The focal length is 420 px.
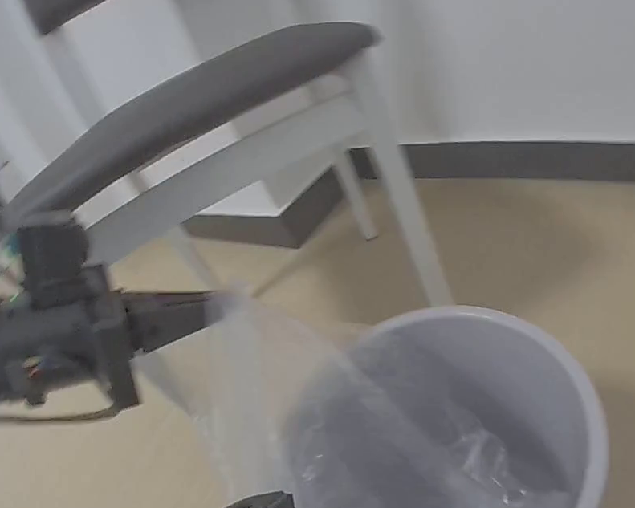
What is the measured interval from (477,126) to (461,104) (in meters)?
0.057

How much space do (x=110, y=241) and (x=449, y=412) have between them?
0.346 meters

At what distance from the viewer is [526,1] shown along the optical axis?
23.45 inches

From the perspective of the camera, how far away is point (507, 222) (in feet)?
2.402

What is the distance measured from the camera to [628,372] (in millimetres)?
404

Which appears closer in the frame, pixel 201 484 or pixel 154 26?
pixel 201 484

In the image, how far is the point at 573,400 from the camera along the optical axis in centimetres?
22.0

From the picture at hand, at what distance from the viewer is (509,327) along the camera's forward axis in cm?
28.1

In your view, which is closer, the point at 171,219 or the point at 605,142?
the point at 171,219

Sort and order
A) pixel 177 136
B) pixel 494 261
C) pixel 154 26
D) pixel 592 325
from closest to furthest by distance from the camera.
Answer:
pixel 177 136 < pixel 592 325 < pixel 494 261 < pixel 154 26

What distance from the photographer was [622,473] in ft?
1.067

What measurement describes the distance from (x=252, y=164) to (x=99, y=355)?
0.729ft

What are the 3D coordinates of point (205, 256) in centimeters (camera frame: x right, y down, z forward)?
(-29.8, 0.4, 114.8)

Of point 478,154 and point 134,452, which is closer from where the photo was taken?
point 134,452

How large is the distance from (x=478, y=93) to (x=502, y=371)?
2.133ft

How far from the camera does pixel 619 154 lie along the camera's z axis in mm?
644

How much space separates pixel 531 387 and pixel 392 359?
0.127m

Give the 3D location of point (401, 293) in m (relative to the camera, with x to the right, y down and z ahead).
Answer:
(0.142, 0.067, 0.708)

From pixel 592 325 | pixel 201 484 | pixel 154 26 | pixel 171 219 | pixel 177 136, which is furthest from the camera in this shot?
pixel 154 26

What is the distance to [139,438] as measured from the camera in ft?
2.403

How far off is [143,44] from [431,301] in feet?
2.494

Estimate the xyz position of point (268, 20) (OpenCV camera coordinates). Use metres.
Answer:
(-0.130, -0.488, 0.864)

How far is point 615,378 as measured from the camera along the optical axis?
408 mm
